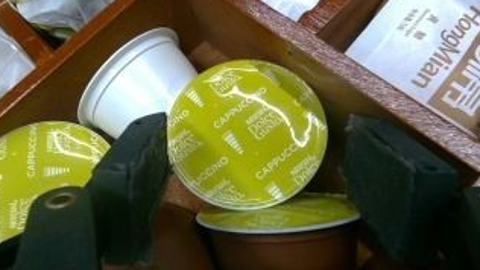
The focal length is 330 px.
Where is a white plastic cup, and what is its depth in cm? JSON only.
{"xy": [146, 73], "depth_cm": 11.6}
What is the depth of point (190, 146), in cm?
10.9
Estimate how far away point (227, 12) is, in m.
0.122
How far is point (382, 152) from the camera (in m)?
0.073
